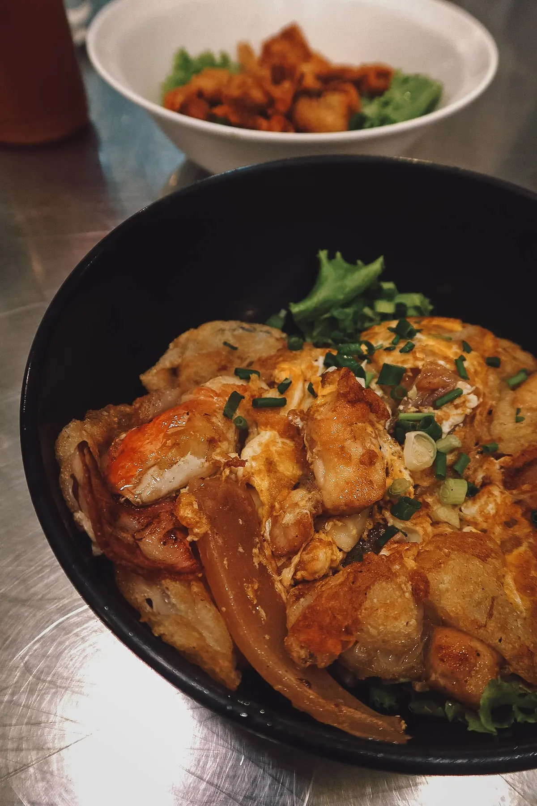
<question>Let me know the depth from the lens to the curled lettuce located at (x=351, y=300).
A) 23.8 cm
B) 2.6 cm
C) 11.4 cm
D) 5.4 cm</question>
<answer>A</answer>
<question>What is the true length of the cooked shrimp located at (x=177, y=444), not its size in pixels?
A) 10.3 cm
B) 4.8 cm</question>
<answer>B</answer>
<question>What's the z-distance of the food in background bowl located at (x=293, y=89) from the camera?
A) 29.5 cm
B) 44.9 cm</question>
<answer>A</answer>
